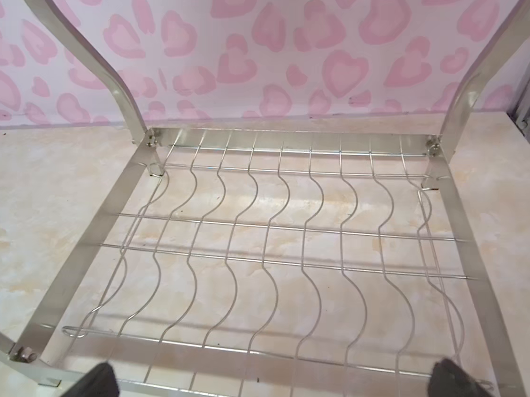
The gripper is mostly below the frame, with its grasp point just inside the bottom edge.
<question>Is the dish rack near (272,277) less than 57 centimeters away from the gripper tips or not?</question>
<answer>Yes</answer>
